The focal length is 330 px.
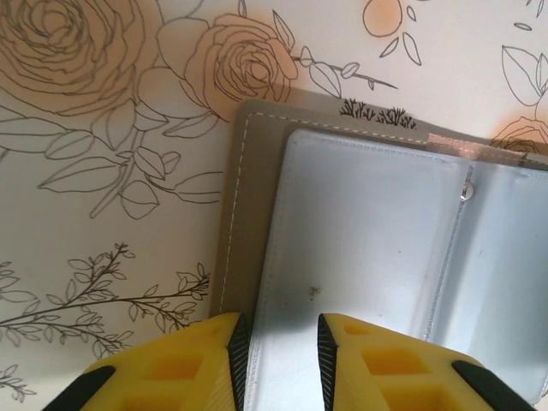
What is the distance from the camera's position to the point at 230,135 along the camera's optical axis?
0.087 m

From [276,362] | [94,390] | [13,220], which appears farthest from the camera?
[276,362]

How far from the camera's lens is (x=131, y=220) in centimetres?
8.4

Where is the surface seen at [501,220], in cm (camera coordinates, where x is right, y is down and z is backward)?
(7.5, 0.5, -11.0)

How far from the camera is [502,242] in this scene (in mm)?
112

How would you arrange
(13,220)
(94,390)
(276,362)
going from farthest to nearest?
(276,362)
(13,220)
(94,390)

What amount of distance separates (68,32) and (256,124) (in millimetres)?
45

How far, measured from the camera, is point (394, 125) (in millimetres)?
101

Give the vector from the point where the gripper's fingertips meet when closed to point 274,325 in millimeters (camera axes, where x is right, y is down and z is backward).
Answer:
(-3, 0, -1)

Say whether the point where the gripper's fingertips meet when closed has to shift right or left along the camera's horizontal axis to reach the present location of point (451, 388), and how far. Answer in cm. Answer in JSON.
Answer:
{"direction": "right", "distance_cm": 2.7}

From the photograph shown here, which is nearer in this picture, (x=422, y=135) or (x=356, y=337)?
(x=356, y=337)

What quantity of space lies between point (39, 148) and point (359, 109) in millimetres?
82

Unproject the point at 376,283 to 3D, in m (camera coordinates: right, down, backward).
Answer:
(0.030, 0.024, -0.102)

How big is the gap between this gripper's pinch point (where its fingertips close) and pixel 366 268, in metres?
0.030

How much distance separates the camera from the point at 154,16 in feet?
0.248

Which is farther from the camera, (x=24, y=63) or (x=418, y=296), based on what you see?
(x=418, y=296)

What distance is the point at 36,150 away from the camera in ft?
0.245

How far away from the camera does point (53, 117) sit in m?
0.074

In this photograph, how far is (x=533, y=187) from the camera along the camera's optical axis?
0.365 feet

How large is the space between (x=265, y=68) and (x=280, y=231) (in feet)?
0.140

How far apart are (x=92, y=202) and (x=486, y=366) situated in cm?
14.6

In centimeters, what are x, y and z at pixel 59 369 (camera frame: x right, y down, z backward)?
(-5.8, 4.3, -8.7)

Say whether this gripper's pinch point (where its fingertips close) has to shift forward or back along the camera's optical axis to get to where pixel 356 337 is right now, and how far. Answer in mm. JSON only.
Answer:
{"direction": "back", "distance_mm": 21}

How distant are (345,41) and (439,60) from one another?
0.106 feet

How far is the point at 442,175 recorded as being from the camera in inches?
3.95

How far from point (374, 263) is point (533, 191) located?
0.207ft
